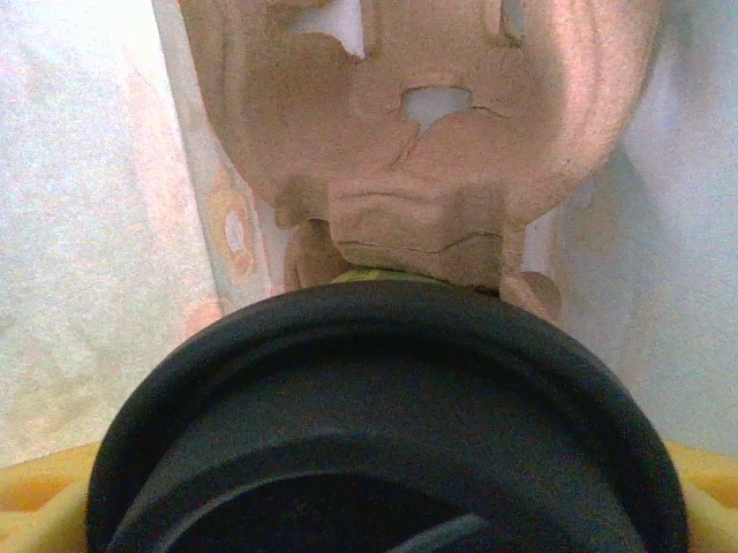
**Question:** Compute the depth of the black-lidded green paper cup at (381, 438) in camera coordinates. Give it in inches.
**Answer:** 1.9 inches

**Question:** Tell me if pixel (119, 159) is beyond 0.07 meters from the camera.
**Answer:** yes

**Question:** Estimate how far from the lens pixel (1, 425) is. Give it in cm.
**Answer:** 19.7 centimeters

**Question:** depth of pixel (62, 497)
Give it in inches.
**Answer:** 2.5 inches

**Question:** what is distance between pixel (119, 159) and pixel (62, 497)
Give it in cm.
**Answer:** 12.1 centimeters

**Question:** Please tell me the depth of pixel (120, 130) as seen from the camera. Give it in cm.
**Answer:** 14.8 centimeters

